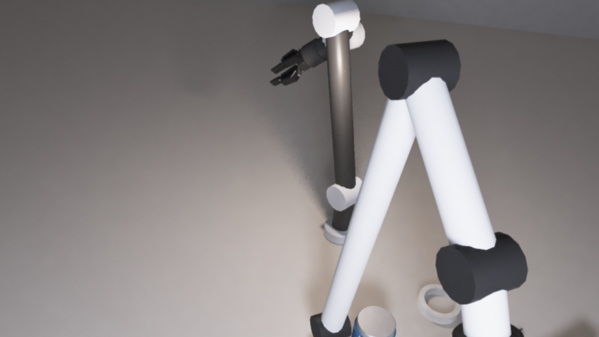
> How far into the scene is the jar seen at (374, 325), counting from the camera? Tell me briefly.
Looks like 91.7 centimeters.
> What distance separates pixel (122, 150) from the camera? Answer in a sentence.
Its depth is about 158.5 centimeters.
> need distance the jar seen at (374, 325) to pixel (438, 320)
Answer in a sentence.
My estimate is 23.9 centimeters.
